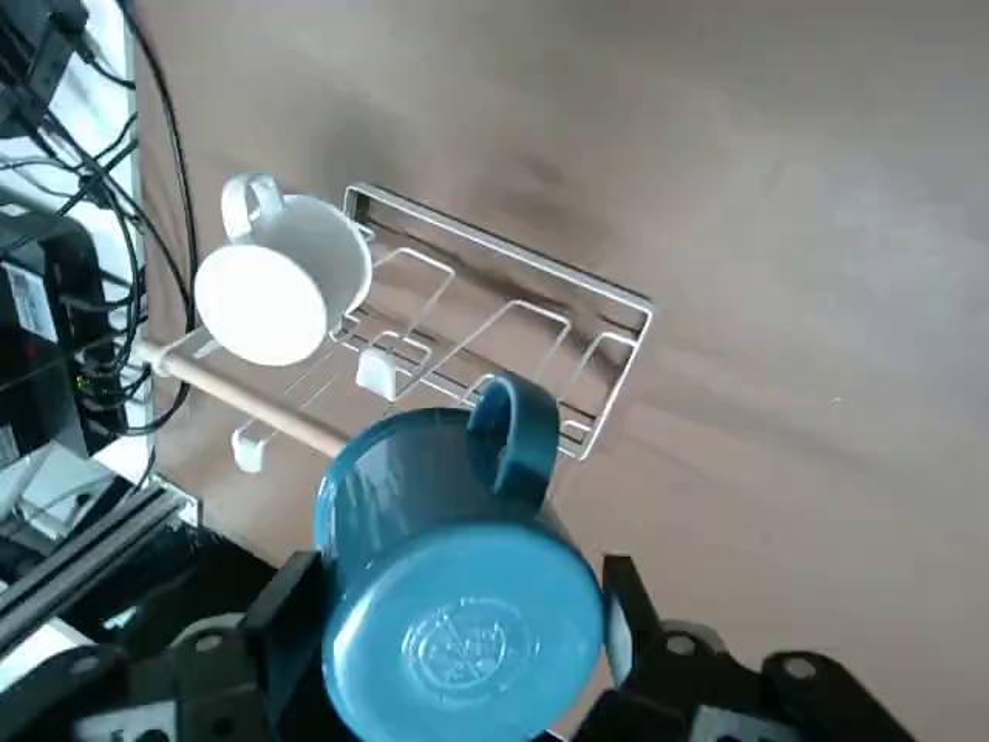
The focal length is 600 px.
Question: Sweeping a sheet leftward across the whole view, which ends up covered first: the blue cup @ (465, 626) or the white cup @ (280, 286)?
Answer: the blue cup

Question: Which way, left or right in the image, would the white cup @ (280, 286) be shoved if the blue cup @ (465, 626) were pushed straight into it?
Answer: left

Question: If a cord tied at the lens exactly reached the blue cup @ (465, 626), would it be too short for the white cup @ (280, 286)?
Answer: yes

